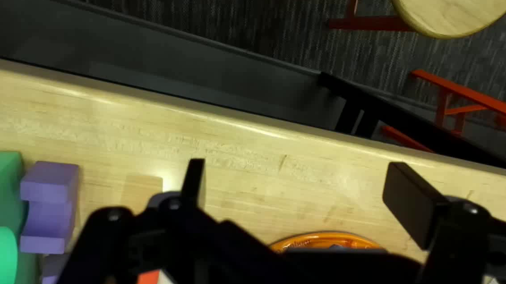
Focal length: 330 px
Next: overall length of the purple block at pixel (x=49, y=182).
Roughly 8.4 cm.
